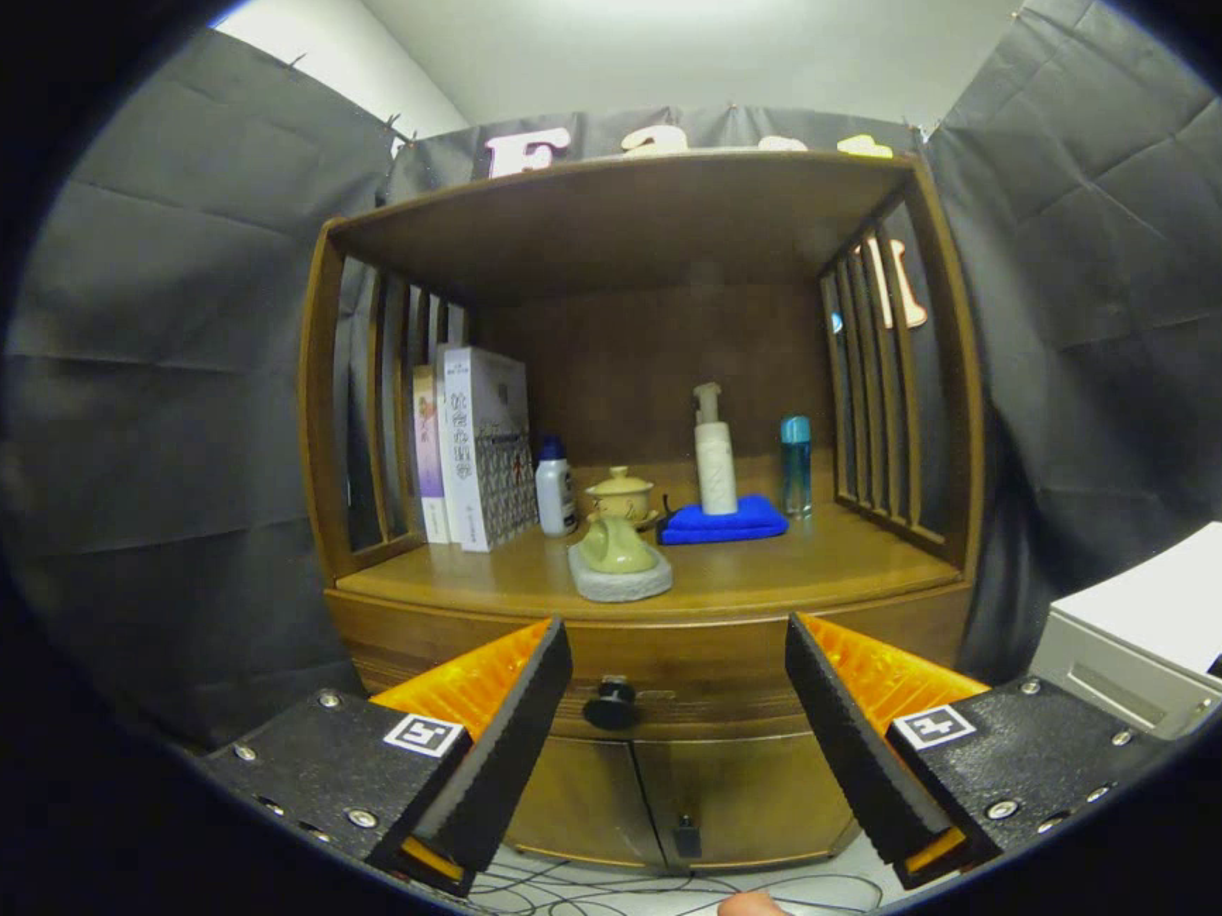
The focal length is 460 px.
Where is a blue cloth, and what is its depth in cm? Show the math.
Position in the image: (753, 523)
Endpoints: (667, 525), (780, 514)
Span in the image = √((780 - 667)² + (525 - 514)²) = 114 px
True span ≈ 12.3 cm
Distance = focal length × true span / span in the image = 460 × 12.3 / 114 = 49.6 cm
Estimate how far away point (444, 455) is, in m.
0.48
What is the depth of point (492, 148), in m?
1.04
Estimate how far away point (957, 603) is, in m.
0.28
